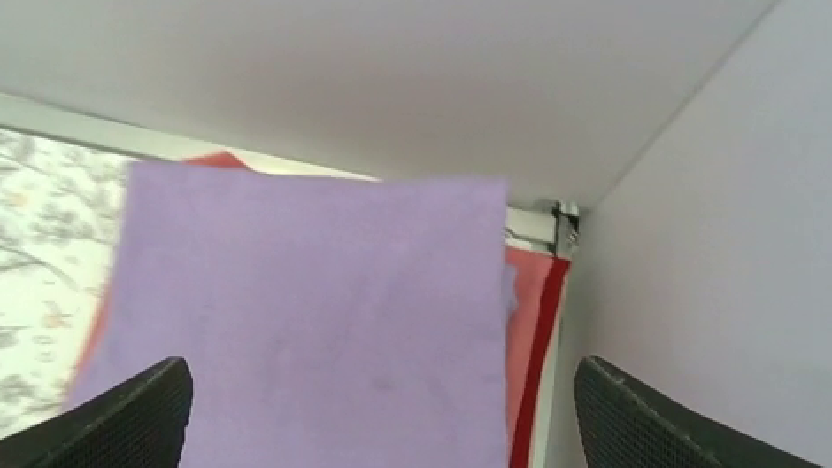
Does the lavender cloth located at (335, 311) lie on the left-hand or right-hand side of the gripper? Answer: left
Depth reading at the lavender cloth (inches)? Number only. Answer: 14.8
